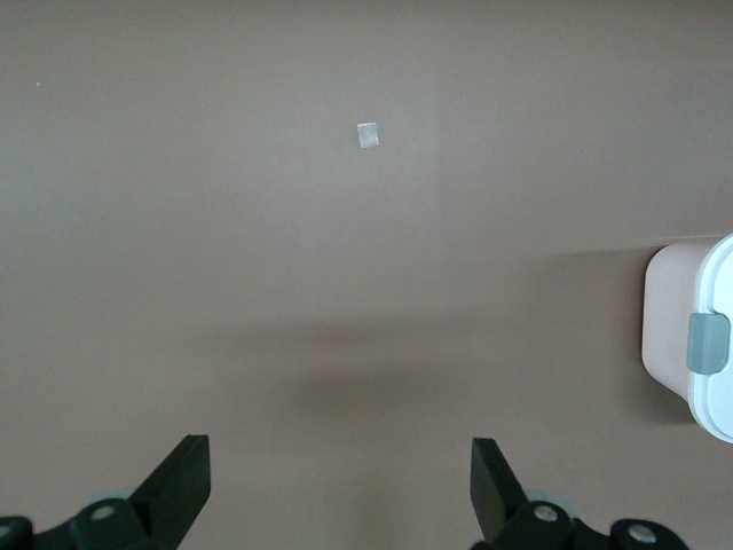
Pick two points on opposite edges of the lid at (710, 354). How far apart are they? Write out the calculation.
Actual size ≈ 19.7 cm
Edge pixels: (710, 250), (710, 432)
Size in the image = 432 − 250 = 182 px
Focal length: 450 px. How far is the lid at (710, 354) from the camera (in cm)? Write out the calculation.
Distance from the camera = focal length × actual size / size in the image = 450 × 19.7 / 182 = 48.7 cm
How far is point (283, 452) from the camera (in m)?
0.607
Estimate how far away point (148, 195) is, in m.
0.542
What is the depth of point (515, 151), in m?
0.538
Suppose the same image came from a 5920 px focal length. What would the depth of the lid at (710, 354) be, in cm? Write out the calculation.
Distance from the camera = focal length × actual size / size in the image = 5920 × 19.7 / 182 = 640.8 cm
